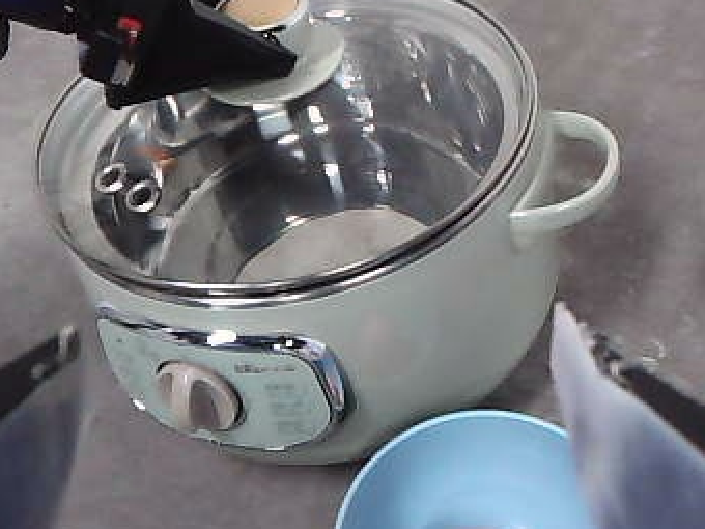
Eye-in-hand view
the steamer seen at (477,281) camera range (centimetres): 39
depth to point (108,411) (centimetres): 51
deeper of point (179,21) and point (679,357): point (679,357)
